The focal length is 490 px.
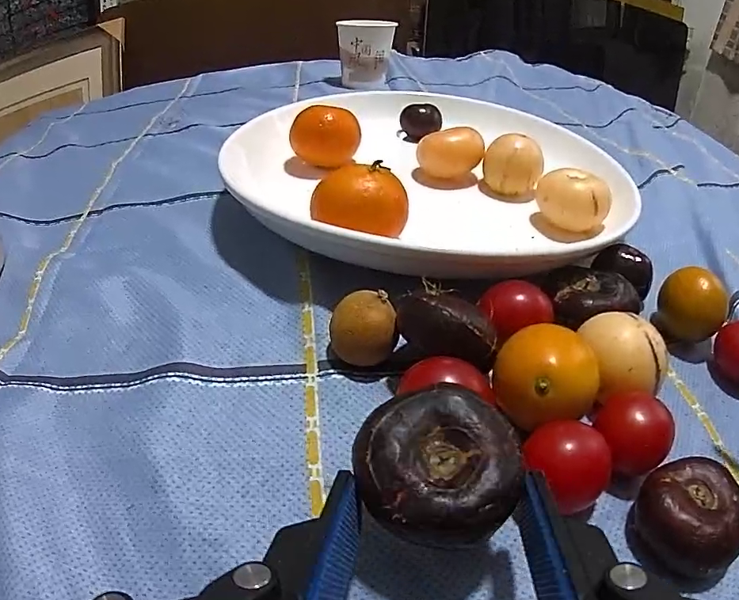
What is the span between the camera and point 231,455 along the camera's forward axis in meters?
0.155

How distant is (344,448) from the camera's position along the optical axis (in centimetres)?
15.8

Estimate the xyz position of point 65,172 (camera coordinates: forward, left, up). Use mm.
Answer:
(369, 277, 123)

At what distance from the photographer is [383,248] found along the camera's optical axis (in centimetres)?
19.3

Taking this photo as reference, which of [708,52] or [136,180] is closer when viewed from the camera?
[136,180]

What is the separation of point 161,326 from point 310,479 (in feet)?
0.346

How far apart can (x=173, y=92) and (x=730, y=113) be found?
5.673 ft

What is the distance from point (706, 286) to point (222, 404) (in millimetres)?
217

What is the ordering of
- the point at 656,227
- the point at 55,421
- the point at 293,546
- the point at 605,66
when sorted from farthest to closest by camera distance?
1. the point at 605,66
2. the point at 656,227
3. the point at 55,421
4. the point at 293,546

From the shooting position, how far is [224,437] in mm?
161

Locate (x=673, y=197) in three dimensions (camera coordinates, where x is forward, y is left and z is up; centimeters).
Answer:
(32.4, -23.4, 8.9)

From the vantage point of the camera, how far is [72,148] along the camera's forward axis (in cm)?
41.9

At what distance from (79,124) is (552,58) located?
53.23 inches

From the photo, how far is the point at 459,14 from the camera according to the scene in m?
1.221

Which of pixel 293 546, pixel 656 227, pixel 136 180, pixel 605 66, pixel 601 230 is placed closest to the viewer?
pixel 293 546

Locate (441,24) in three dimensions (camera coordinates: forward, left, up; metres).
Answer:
(1.238, -0.177, 0.802)

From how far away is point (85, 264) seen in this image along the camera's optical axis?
24.6 cm

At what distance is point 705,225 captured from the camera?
0.294 meters

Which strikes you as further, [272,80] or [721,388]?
[272,80]

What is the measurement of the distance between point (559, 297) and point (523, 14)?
139.6cm

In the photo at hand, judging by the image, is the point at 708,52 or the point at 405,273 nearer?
the point at 405,273

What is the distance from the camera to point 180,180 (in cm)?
33.2

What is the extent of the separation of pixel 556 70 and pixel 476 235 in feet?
2.096
